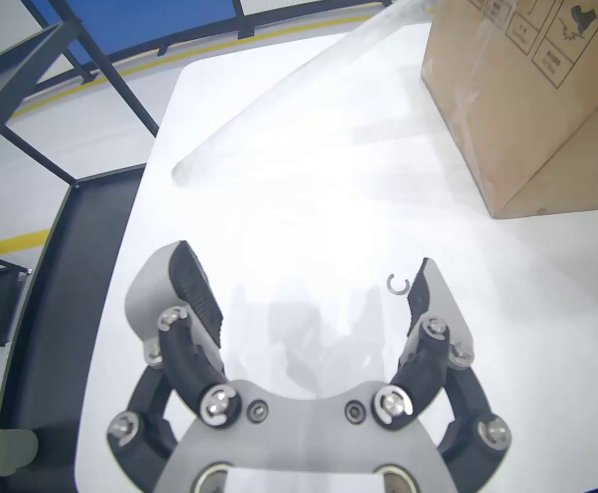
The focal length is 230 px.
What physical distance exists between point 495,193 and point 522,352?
130 mm

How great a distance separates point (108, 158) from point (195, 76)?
1276mm

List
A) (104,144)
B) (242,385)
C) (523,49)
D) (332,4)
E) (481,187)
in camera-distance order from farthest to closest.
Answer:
(332,4), (104,144), (481,187), (523,49), (242,385)

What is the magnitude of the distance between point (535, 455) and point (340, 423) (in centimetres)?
18.6

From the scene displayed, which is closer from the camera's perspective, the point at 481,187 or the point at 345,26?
the point at 481,187

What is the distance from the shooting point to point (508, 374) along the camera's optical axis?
0.148m

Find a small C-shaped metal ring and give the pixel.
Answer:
(397, 285)

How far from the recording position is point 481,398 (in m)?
0.065

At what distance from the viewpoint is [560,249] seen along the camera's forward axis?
174 mm

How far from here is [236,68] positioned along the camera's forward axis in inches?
14.78

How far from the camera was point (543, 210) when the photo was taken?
0.183 meters

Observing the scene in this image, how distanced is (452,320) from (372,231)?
0.137 meters

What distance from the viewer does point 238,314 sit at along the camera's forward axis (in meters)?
0.203

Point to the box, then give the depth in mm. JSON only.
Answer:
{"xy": [520, 99], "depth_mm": 149}

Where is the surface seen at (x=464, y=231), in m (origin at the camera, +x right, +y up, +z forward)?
(0.147, 0.014, 0.198)

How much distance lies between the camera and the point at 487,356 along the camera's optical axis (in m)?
0.155

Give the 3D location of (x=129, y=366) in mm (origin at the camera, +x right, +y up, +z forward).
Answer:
(-150, -106, 201)

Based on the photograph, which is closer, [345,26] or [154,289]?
[154,289]

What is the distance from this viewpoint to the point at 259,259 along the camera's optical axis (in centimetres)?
22.2
